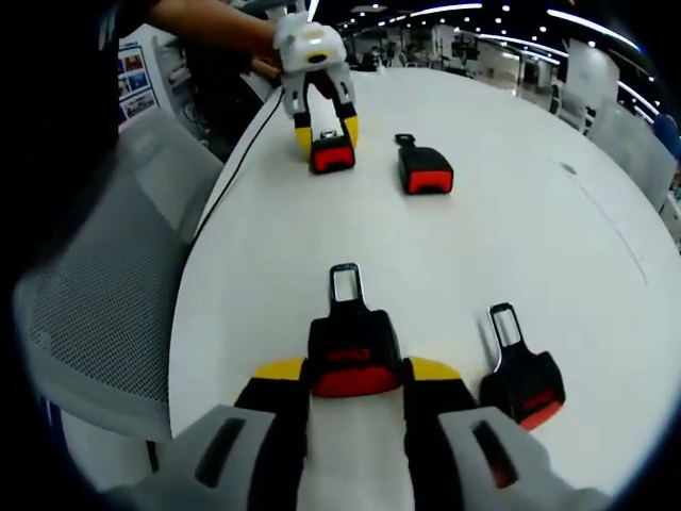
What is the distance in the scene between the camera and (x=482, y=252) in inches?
6.46

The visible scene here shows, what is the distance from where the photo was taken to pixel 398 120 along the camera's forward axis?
35.8cm

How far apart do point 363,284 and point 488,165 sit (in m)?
0.246

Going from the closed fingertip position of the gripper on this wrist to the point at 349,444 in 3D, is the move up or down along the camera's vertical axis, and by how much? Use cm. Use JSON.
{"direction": "down", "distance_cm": 4.4}

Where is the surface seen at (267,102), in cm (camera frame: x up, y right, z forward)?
(65.0, -33.1, 71.2)

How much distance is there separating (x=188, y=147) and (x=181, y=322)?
1.031 feet

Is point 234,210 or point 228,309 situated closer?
point 228,309

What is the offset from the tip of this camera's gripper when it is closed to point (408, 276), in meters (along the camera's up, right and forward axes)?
(0.051, 0.040, 0.036)

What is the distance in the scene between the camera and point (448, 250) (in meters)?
0.170

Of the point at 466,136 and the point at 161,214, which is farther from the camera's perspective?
the point at 466,136

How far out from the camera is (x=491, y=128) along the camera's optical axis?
13.00 inches

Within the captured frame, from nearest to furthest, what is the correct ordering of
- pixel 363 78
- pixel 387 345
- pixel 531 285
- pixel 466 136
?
pixel 387 345, pixel 531 285, pixel 466 136, pixel 363 78

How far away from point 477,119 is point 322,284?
0.484 meters

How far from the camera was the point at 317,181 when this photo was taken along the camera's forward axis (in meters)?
0.253

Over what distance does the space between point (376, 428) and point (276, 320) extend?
0.329 feet

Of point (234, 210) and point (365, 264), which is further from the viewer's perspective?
point (234, 210)

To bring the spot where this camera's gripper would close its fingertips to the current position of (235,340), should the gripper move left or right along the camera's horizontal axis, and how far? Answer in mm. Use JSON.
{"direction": "left", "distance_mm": 88}

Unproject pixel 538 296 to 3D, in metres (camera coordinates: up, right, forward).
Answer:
(-0.029, 0.154, 0.131)

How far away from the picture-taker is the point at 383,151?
281 mm

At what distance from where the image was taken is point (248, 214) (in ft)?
0.772

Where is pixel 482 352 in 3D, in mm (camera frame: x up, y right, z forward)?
(-60, 88, 119)

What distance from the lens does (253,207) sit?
24.2 cm

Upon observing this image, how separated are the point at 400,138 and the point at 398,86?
0.541m

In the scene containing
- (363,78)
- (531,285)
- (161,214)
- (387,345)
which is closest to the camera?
(387,345)

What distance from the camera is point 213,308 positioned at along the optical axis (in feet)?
0.544

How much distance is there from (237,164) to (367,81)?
2.479 ft

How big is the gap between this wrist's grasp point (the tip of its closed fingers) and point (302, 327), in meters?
0.045
